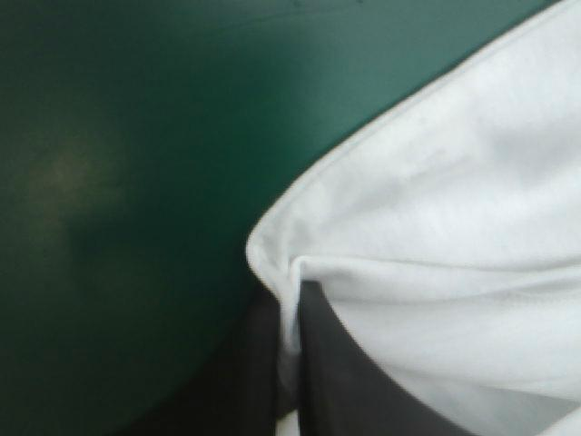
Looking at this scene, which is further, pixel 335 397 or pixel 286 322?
pixel 286 322

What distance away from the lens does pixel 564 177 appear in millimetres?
115

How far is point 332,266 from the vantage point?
0.115 metres

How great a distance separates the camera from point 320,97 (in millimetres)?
104

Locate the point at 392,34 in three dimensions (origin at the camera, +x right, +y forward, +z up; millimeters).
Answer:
(23, 101, 36)

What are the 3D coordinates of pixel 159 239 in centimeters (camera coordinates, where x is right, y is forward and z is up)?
(-3.1, 11.0, -1.1)

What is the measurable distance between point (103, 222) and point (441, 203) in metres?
0.084

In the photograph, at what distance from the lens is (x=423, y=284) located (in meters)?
0.118

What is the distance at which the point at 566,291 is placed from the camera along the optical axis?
0.124 meters

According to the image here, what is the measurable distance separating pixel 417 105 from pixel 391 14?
0.85 inches

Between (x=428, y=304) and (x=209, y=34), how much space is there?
88 mm

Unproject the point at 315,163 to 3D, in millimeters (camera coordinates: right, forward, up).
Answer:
(7, 109, 8)

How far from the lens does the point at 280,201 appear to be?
110 mm

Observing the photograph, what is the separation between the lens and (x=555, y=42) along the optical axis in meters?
0.105

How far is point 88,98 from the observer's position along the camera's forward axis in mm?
99

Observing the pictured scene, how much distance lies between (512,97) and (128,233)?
9.8 centimetres

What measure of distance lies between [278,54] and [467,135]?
5.0cm

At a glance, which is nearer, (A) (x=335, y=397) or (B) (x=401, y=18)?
(A) (x=335, y=397)

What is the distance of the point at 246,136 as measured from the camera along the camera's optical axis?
10.5cm

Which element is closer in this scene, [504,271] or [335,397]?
[335,397]

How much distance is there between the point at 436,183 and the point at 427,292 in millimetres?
29
